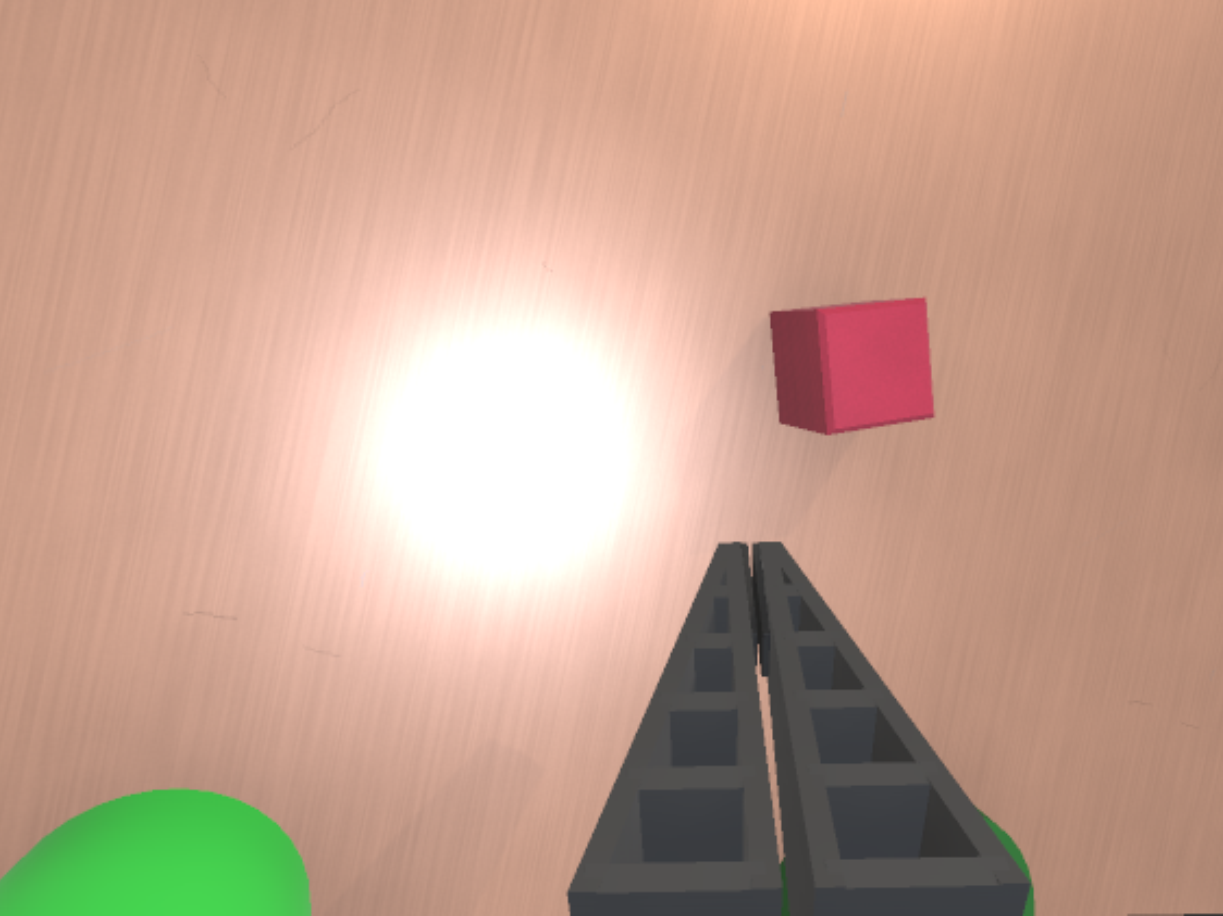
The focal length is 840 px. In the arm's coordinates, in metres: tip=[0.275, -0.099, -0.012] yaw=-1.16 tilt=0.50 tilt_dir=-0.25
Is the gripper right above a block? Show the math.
Block: pixel (851, 364)
Spot straight below the gripper: (682, 516)
Gap right in the image ≈ 0.030 m
Gap up in the image ≈ 0.037 m
Image right, in the arm's axes = (cos(yaw), sin(yaw)) = (cos(-1.16), sin(-1.16)) = (0.399, -0.917)
Image up, in the arm's axes = (-sin(yaw), cos(yaw)) = (0.917, 0.399)
Move = gap right · image right + gap up · image up = 0.030 · (0.399, -0.917) + 0.037 · (0.917, 0.399) = (0.046, -0.013) m
Goal = tip + move = (0.275, -0.099) + (0.046, -0.013) = (0.321, -0.112) m
Length of the move = √(0.046² + (-0.013)²) = 0.048 m
Lined up (within 0.02 m)? 0.048 ≥ 0.02, so no
